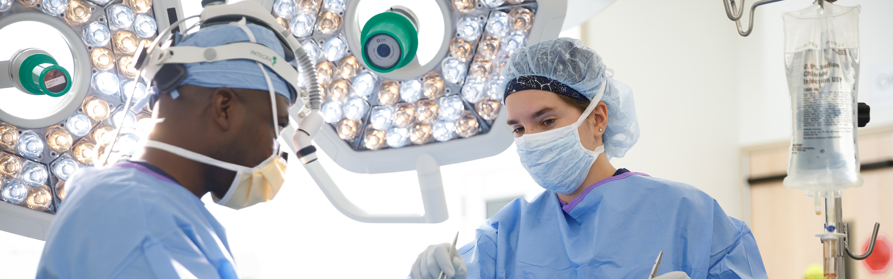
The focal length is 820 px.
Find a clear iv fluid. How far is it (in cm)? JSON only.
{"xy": [823, 119], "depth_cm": 124.6}
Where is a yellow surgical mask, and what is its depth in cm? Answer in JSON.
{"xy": [244, 180], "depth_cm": 109.1}
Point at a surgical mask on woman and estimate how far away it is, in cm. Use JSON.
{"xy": [559, 154], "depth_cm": 138.3}
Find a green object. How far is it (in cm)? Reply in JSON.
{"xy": [388, 41], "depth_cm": 134.6}
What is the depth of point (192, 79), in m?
1.06
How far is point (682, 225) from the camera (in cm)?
128.6
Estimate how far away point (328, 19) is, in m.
1.45
